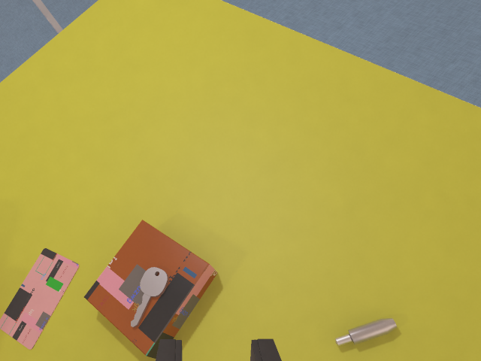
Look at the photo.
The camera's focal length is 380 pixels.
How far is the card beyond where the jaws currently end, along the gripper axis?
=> 20.5 centimetres.
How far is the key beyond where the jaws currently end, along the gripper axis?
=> 14.9 centimetres.
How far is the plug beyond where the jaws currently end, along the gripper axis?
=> 9.8 centimetres.
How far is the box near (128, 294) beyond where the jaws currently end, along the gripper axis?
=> 15.5 centimetres.
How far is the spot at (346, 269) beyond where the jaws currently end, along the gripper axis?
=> 14.1 centimetres.
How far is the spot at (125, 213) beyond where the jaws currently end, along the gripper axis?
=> 24.6 centimetres.
